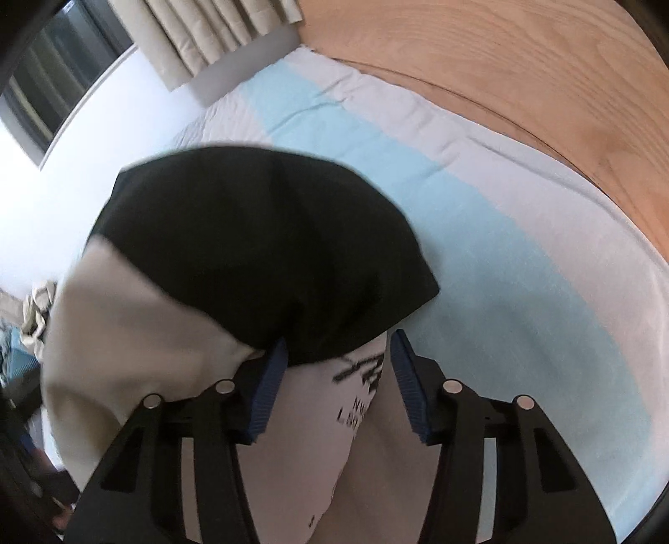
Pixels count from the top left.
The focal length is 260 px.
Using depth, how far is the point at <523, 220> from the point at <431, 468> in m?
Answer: 0.199 meters
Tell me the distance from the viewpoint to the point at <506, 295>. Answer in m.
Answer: 0.159 meters
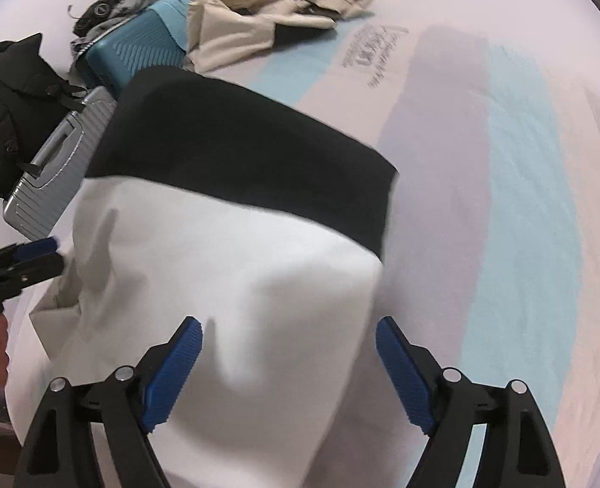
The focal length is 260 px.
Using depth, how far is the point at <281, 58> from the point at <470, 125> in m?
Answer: 0.402 meters
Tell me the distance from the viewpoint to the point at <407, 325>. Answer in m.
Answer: 0.187 meters
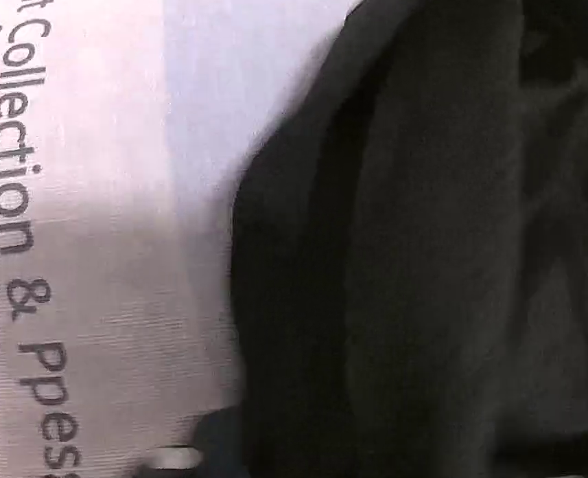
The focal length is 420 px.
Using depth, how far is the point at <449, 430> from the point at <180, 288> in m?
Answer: 0.083 meters
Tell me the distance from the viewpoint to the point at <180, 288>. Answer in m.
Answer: 0.117 meters
